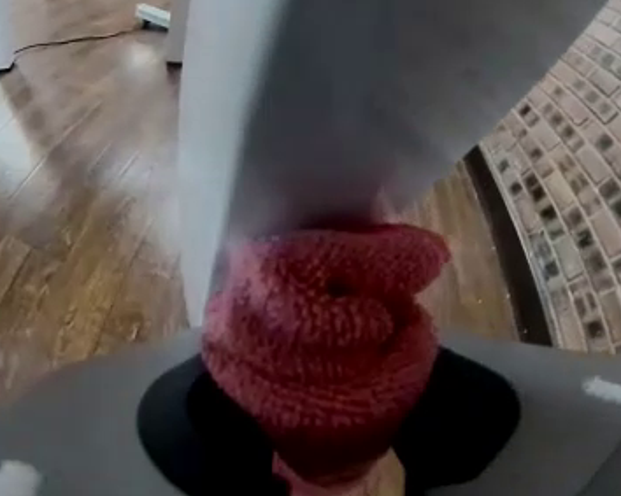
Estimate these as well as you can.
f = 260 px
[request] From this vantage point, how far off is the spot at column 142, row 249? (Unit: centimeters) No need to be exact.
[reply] around 40 centimeters
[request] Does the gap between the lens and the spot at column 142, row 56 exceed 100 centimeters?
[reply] no
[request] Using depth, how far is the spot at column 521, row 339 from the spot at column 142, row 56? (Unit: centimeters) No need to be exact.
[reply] around 132 centimeters
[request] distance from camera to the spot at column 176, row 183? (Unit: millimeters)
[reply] around 465 millimeters
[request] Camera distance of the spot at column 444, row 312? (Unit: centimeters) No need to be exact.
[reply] around 56 centimeters
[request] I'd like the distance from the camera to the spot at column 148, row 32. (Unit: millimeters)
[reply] around 619 millimeters
